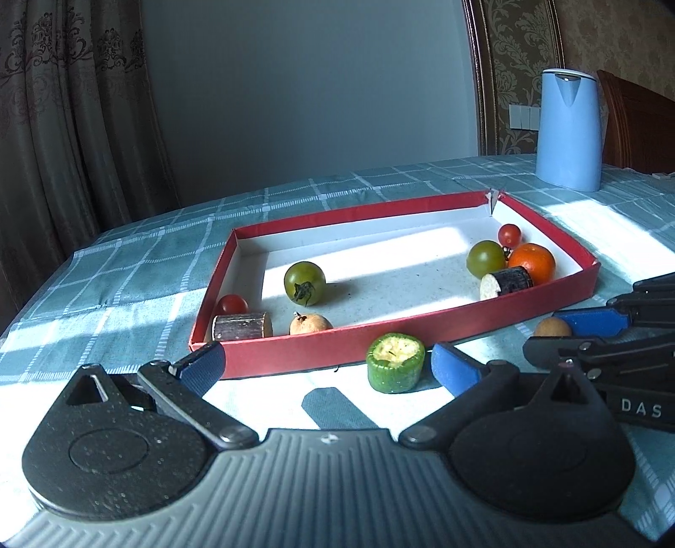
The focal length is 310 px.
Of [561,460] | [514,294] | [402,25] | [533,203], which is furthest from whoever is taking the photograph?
[402,25]

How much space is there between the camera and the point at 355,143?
1087 millimetres

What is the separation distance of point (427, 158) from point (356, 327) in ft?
3.520

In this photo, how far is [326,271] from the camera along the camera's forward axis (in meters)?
0.292

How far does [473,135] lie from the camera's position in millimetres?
969

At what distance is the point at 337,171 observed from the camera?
114.7 cm

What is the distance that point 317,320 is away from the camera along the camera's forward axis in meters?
0.195

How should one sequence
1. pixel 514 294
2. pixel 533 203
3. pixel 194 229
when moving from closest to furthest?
1. pixel 514 294
2. pixel 533 203
3. pixel 194 229

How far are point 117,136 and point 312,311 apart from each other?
1.103 m

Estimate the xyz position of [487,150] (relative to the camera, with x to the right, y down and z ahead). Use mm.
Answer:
(547, -407, 942)

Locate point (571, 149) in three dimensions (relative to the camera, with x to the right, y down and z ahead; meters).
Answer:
(0.440, -0.216, 0.417)

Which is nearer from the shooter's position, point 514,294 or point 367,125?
point 514,294

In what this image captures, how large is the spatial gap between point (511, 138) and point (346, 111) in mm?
608

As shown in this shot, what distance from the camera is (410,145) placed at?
1.071m

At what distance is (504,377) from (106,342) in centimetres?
30.3

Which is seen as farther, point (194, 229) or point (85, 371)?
point (194, 229)

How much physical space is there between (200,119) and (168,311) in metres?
1.067

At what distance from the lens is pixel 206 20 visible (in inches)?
33.87

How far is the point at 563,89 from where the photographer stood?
1.224 feet

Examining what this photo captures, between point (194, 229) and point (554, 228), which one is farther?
point (194, 229)

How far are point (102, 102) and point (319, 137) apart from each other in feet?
2.734

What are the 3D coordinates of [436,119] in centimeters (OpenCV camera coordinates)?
(39.0, -53.7, 100.8)

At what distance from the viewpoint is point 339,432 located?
2.41 inches
